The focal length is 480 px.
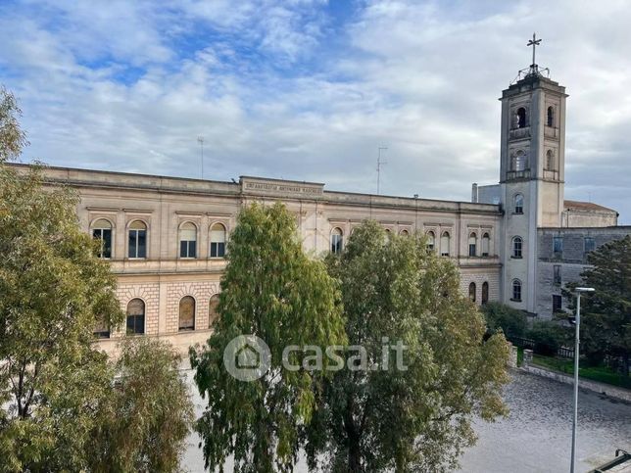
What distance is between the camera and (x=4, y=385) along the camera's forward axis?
829 centimetres

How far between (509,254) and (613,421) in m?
21.9

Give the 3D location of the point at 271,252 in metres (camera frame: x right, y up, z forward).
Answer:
(-0.94, -0.34, 10.45)

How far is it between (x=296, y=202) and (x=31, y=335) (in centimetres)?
2491

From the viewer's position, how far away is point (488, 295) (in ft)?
138

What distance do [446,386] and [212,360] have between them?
6.29m

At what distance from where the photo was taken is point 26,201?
864 cm

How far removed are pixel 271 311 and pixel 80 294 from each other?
3.67 metres

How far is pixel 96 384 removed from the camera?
28.3 ft

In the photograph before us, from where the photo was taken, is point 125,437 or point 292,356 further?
point 292,356

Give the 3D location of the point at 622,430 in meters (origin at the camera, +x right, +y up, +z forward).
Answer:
(13.06, -8.25, 20.58)

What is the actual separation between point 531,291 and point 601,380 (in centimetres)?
1464

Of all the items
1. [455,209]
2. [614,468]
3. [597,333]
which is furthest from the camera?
[455,209]

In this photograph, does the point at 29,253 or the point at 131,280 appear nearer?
the point at 29,253

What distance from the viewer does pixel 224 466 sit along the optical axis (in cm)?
1670

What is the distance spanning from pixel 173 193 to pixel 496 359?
68.1 feet

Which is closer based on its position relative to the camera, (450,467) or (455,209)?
(450,467)

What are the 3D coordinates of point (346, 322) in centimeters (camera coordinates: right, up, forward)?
(79, -219, 1232)

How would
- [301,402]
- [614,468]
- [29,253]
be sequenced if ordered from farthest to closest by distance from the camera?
[614,468]
[301,402]
[29,253]

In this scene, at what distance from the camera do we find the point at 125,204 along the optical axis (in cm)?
2661

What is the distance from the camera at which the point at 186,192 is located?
28.4 m

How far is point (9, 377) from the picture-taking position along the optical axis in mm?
8320

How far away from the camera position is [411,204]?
38375 millimetres
